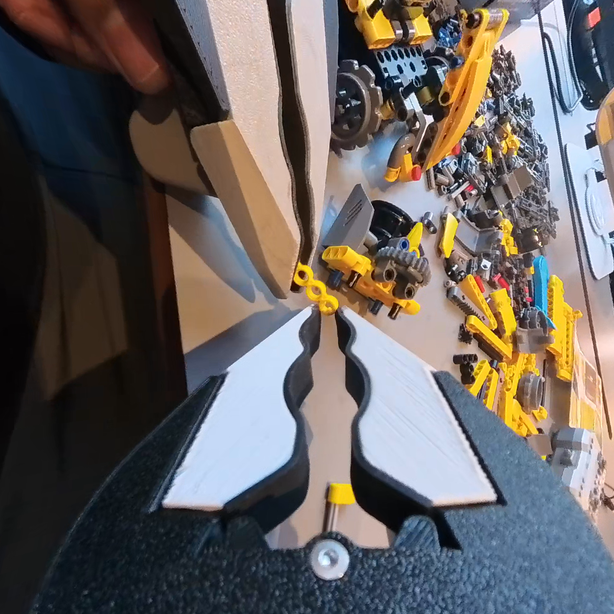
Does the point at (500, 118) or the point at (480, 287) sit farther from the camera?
point at (500, 118)

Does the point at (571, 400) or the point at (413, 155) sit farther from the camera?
point at (571, 400)

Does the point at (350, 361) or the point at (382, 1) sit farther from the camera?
point at (382, 1)

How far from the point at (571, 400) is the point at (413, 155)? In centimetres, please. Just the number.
31.0

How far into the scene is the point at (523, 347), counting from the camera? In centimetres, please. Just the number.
29.4

